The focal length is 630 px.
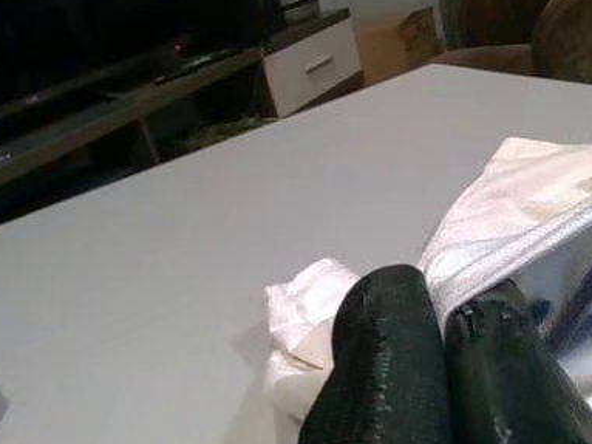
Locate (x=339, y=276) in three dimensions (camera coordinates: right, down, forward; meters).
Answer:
(0.026, 0.032, 0.376)

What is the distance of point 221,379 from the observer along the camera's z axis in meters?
0.35

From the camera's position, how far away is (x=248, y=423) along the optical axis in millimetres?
314

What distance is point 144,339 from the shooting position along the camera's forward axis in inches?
16.29

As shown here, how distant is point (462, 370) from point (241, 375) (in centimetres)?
29.2

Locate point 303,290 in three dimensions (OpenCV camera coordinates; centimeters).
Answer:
(0.5, 4.0, 37.0)

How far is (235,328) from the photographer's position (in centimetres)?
39.3

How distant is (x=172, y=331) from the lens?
0.41 m

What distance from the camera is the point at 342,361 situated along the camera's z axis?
7.5 cm

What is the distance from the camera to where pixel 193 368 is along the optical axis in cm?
36.9

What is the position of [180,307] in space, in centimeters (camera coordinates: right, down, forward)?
(-7.7, 5.8, 43.8)

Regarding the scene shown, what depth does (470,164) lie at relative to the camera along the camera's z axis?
0.51 m

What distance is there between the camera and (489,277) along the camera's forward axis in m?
0.09
